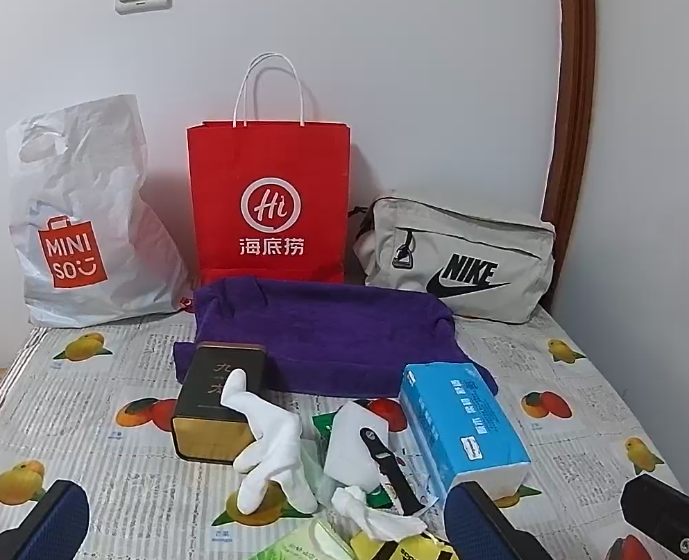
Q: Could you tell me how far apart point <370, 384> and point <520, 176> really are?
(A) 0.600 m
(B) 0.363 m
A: A
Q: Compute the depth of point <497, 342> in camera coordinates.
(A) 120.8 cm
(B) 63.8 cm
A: B
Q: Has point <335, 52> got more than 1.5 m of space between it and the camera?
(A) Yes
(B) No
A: B
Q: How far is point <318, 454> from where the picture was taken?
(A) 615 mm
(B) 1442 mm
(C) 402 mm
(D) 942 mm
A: C
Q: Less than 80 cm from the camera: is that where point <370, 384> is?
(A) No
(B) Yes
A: B
